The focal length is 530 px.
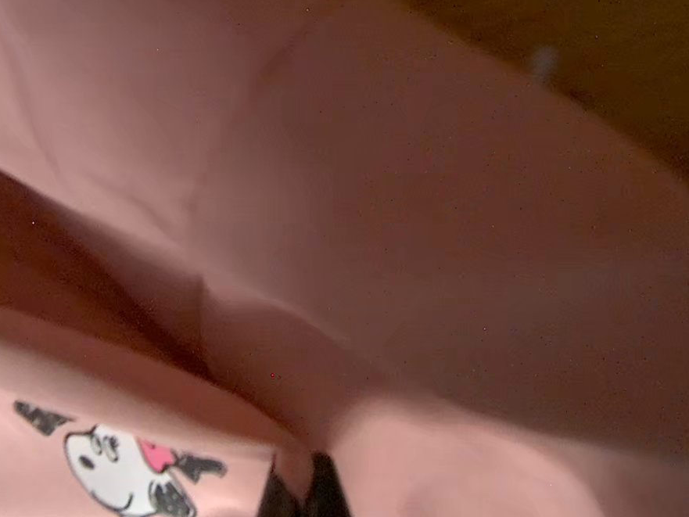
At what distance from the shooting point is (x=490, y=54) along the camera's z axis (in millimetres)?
82

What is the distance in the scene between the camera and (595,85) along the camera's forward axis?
0.271 ft

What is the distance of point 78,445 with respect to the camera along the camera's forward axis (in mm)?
121

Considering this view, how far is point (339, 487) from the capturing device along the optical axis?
0.270 ft

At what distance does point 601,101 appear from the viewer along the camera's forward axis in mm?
84
